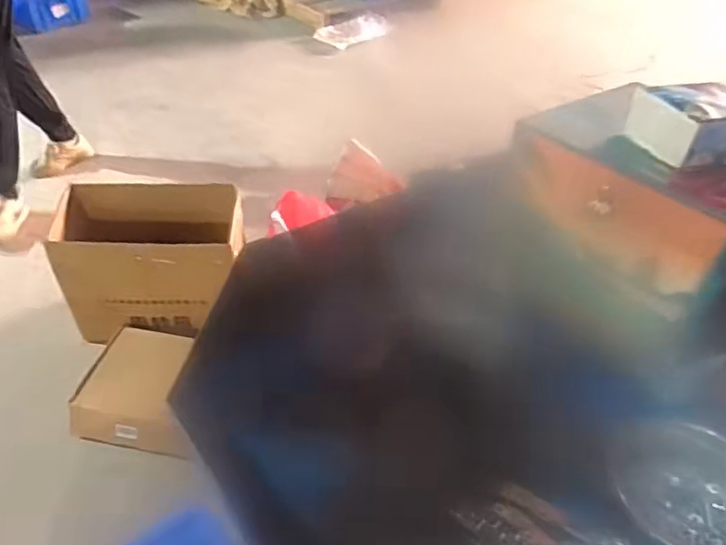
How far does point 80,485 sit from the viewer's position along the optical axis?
1240mm

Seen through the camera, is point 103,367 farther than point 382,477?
Yes

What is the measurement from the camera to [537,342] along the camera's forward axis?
24.81 inches

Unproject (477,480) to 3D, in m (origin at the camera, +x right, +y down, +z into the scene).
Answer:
(0.111, 0.202, 0.517)

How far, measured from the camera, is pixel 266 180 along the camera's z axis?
2066 millimetres

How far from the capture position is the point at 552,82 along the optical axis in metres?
2.398

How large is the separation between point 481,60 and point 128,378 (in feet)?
6.979

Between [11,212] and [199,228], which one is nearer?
[199,228]

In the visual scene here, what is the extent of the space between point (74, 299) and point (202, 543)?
0.739 meters

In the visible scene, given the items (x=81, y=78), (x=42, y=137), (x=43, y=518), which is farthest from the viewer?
(x=81, y=78)

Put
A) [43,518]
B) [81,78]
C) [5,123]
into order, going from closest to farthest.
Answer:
[43,518] → [5,123] → [81,78]

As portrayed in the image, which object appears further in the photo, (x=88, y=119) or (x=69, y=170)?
(x=88, y=119)

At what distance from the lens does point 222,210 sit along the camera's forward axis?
134.9 cm

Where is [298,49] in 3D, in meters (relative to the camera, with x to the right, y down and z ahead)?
(-0.300, -1.037, 2.731)

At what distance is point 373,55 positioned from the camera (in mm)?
2650

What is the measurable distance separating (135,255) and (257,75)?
59.12 inches

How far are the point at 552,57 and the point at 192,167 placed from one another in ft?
5.547

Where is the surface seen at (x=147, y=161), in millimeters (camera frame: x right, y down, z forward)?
(-788, -397, 2075)

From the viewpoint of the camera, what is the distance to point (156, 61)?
2.651m

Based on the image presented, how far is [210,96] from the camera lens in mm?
2424

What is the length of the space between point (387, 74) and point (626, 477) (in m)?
2.235

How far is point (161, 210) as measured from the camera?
53.61 inches

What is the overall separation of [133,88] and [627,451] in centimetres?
244.1
